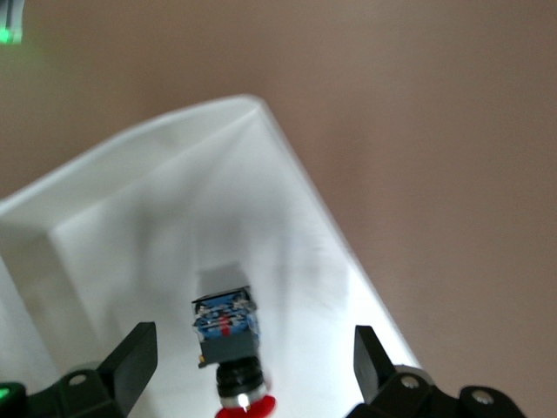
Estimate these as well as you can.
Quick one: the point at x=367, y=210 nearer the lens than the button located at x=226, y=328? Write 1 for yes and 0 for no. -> 0
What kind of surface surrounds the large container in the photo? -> It is surrounded by a plain brown surface.
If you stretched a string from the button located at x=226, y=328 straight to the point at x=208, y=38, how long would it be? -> 345 millimeters
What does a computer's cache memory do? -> It keeps frequently used data close at hand so the processor can get it faster.
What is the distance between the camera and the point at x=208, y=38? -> 408 millimeters
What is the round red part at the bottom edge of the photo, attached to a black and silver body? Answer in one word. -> Button
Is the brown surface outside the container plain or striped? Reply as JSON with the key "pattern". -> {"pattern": "plain"}
